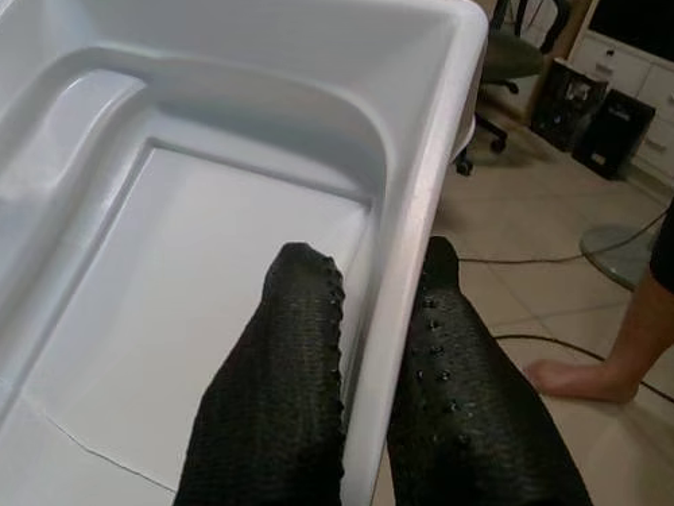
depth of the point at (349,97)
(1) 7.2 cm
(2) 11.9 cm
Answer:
2
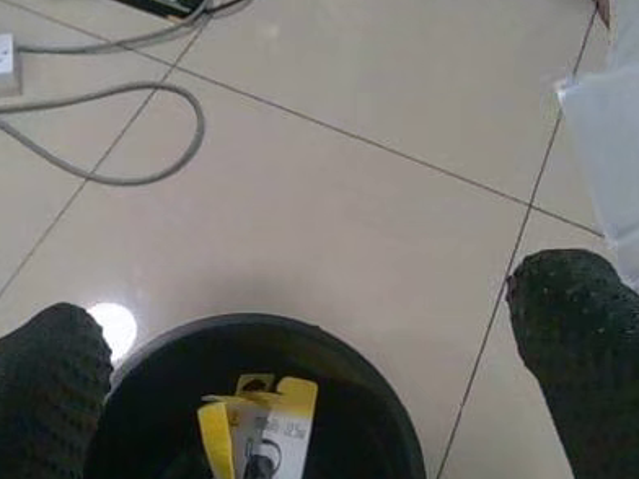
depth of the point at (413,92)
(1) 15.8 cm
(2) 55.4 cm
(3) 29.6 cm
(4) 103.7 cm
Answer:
4
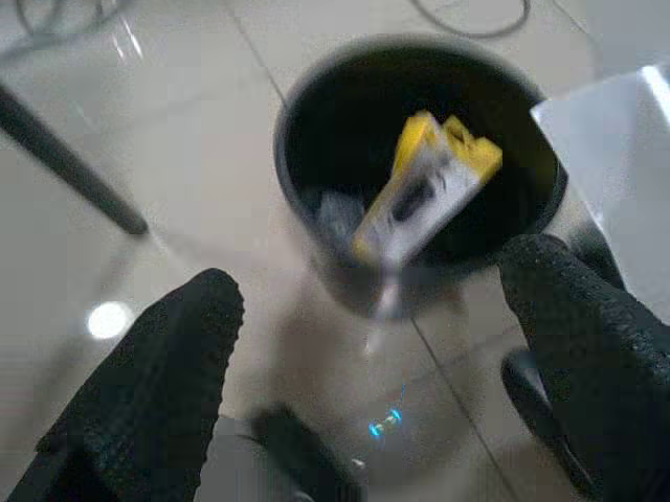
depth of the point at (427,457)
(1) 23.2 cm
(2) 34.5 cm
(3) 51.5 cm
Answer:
3
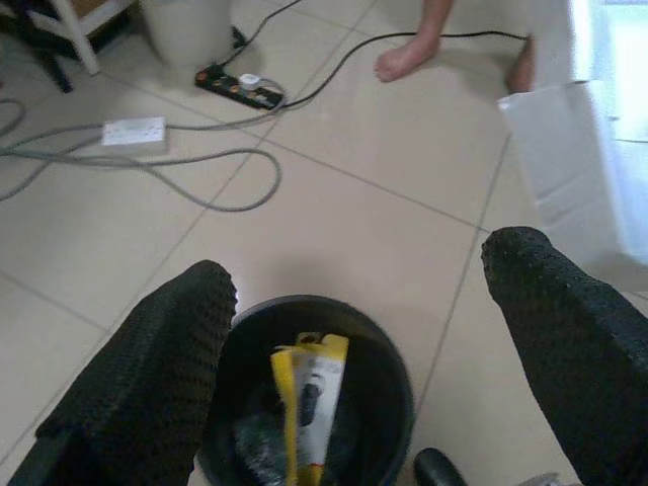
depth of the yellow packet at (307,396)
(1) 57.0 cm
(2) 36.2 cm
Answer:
1
